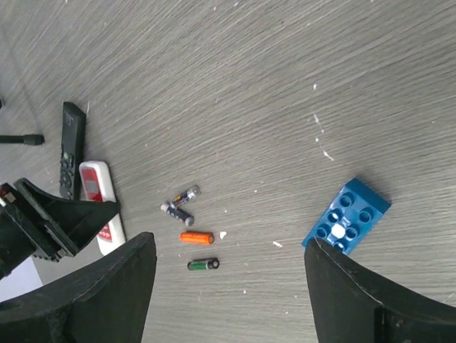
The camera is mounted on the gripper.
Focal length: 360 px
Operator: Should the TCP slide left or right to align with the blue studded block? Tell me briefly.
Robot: Right.
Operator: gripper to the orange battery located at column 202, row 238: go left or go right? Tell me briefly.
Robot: Left!
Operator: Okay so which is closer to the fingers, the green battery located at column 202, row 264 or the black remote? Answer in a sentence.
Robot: The green battery is nearer.
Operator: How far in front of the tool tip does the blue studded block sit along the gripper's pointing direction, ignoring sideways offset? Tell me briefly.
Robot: Approx. 0.066 metres.
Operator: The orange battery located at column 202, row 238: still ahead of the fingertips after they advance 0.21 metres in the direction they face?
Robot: no
